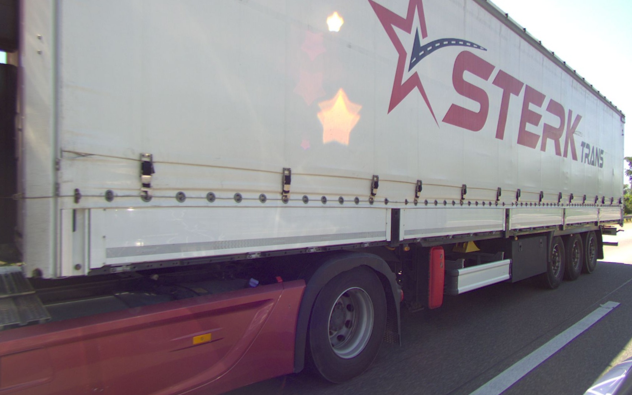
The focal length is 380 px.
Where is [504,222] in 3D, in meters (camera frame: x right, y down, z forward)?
(2.58, 0.33, 5.31)

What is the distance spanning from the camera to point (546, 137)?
6.39 meters

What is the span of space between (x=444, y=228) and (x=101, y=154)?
11.1 ft

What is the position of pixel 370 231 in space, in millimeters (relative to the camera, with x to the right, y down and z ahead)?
(457, 278, 3228)

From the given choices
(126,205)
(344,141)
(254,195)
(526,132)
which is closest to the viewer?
(126,205)

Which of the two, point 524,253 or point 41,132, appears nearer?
point 41,132

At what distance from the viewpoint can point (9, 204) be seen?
163 cm

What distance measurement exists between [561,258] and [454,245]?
3.22m

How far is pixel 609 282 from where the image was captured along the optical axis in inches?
296

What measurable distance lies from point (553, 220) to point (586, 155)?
222cm

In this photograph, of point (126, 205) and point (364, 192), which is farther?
point (364, 192)

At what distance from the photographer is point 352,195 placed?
10.7ft

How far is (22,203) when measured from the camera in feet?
5.48

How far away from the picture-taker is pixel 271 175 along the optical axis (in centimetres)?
262

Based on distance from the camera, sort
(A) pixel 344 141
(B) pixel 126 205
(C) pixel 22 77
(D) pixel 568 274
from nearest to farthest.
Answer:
1. (C) pixel 22 77
2. (B) pixel 126 205
3. (A) pixel 344 141
4. (D) pixel 568 274

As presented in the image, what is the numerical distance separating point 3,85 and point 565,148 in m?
8.07

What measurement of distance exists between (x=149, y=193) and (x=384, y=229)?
2.05 m

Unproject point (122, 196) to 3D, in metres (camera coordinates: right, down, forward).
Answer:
(-1.04, -0.01, 1.98)

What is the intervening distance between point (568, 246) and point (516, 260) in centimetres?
258

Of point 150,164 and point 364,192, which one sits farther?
point 364,192

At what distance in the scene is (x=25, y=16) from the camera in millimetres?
1683

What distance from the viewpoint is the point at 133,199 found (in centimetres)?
203

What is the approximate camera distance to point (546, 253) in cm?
664
